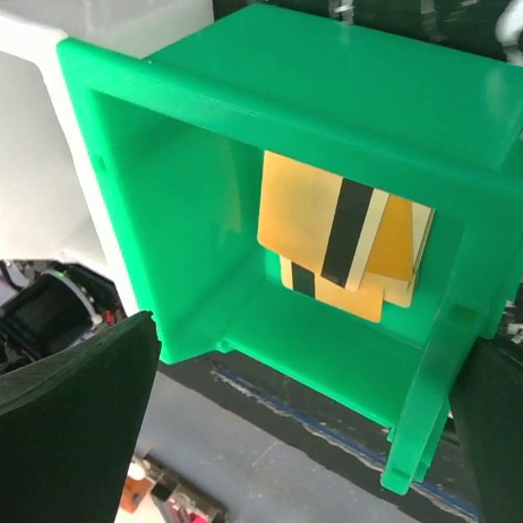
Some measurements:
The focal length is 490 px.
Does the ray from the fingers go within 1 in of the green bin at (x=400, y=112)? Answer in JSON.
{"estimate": false}
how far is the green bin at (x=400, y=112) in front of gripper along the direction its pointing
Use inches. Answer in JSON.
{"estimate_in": 0.6}
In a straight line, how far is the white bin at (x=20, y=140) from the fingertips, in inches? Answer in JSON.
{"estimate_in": 6.9}
